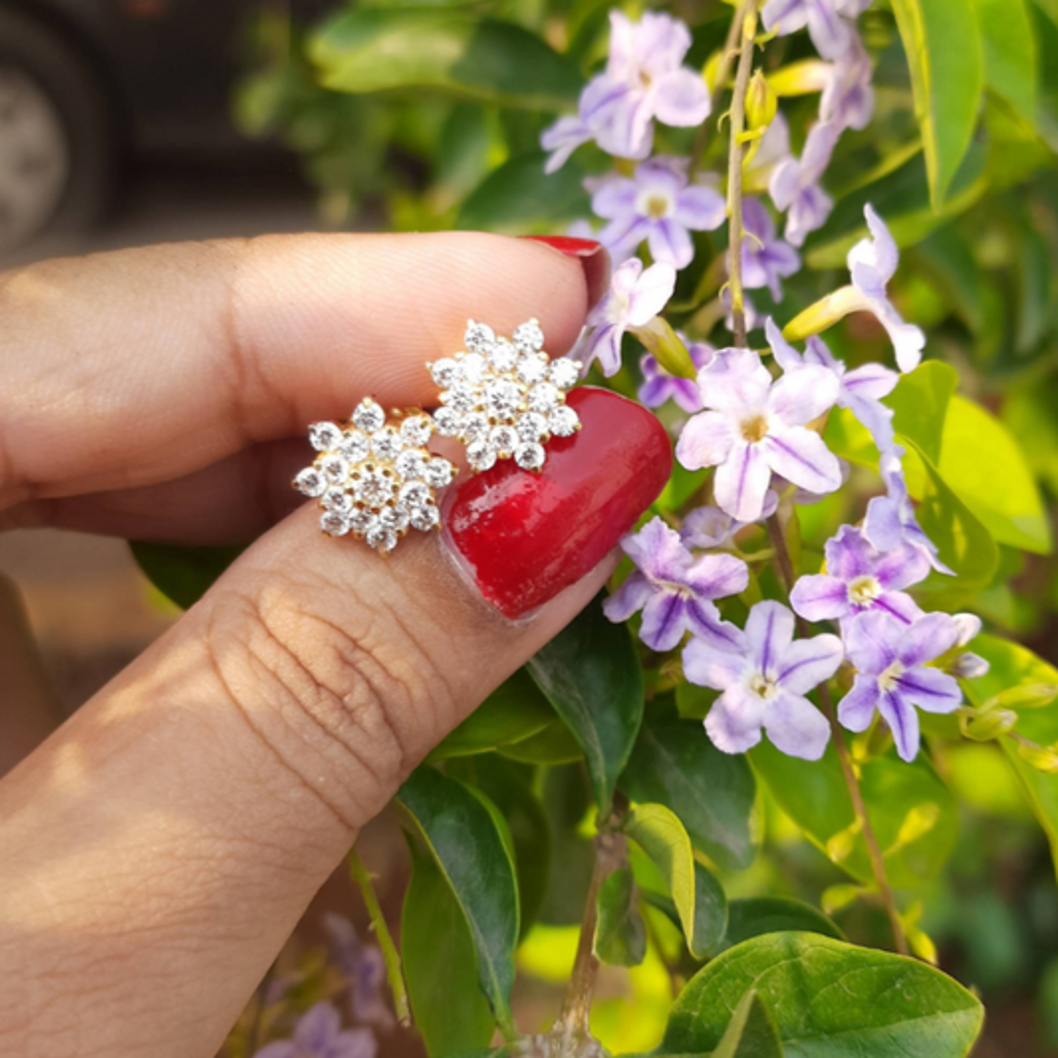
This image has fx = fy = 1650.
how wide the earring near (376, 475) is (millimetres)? My estimate is 12 millimetres.
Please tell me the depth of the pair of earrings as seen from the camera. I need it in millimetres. Approximately 136 millimetres.
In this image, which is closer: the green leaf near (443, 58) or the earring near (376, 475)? The nearer one is the earring.
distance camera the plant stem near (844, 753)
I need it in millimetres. Its depth is about 138 millimetres.
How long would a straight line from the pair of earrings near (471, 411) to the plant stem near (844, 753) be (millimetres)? Looks like 42 millimetres.
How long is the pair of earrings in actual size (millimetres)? 25 millimetres end to end.
